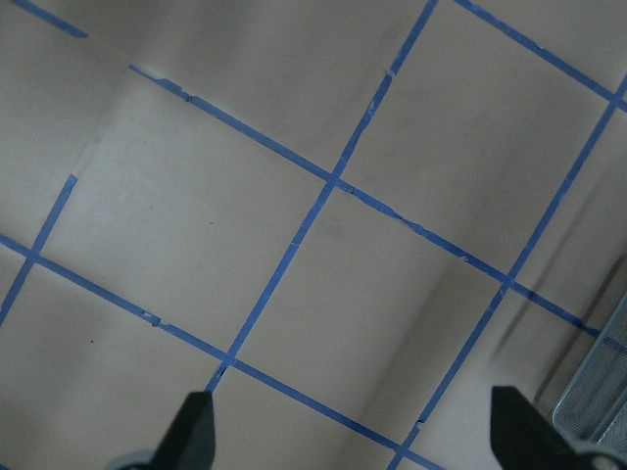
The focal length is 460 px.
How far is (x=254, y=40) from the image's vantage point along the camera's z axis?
1.610 ft

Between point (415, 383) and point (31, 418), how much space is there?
0.448 m

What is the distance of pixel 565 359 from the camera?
0.546 metres

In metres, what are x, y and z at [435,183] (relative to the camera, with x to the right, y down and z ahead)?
(0.136, -0.058, 0.516)

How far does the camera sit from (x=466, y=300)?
53.2cm

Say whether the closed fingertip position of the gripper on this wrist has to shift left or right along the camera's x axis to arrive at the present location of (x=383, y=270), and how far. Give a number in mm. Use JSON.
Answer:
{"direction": "right", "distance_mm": 66}

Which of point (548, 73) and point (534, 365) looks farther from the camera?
point (534, 365)

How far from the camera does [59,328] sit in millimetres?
514

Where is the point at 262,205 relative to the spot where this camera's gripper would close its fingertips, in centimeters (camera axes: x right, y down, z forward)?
(-7.2, -9.1, 35.0)

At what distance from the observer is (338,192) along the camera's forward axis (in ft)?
1.681

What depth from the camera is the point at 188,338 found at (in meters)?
0.522

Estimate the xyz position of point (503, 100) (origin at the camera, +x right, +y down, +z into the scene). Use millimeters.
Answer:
(210, -151, 510)

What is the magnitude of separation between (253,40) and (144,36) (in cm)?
11.6

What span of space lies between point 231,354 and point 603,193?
1.541 ft

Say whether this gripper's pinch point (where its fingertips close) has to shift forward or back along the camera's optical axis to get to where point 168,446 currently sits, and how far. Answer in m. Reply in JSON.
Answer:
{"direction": "back", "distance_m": 0.047}

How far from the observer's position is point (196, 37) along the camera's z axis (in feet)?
1.600

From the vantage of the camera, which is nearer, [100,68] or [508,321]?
[100,68]

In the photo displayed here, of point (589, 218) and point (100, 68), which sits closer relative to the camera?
point (100, 68)

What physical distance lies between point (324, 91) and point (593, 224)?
13.65 inches

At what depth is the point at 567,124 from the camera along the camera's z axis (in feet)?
1.693

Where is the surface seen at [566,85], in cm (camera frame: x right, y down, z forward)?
(28.3, -16.8, 51.1)

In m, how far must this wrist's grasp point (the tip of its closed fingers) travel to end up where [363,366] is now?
0.390

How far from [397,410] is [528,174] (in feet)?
1.034

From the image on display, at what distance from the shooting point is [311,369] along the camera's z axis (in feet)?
1.747

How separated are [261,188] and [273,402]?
0.251m
